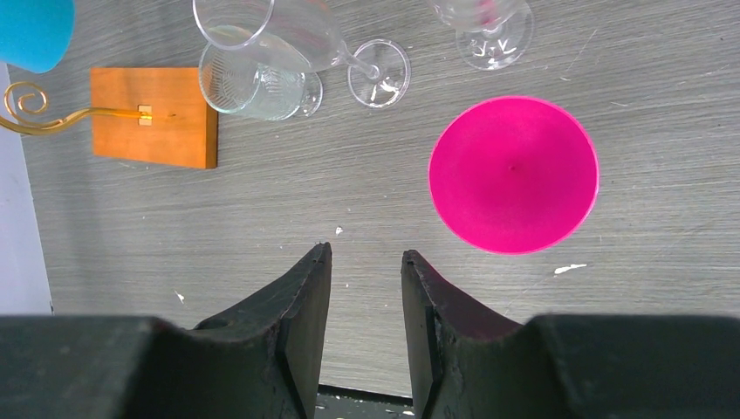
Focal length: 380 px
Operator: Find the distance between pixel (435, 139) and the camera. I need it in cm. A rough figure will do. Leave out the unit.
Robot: 37
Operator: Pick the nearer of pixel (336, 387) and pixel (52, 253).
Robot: pixel (336, 387)
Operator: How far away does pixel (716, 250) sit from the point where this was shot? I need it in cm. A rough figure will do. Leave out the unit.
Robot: 30
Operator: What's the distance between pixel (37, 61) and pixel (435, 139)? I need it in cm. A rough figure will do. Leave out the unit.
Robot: 34
